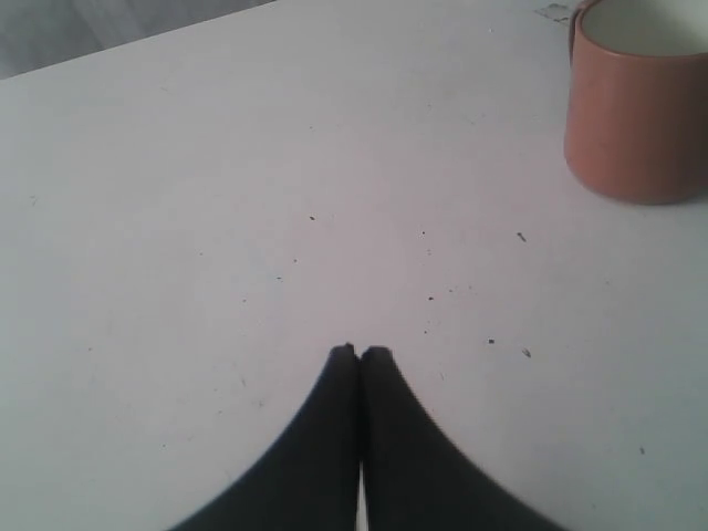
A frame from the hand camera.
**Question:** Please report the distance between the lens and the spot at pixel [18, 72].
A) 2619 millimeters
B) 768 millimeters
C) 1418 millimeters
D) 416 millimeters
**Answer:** B) 768 millimeters

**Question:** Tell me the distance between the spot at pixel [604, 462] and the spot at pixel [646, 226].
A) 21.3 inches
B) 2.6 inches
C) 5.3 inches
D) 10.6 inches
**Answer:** C) 5.3 inches

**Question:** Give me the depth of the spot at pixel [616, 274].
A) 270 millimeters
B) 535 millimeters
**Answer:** A) 270 millimeters

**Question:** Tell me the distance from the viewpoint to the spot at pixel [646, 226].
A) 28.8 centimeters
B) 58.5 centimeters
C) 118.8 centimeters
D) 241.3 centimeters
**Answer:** A) 28.8 centimeters

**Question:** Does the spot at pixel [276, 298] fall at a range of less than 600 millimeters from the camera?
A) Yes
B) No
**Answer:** A) Yes

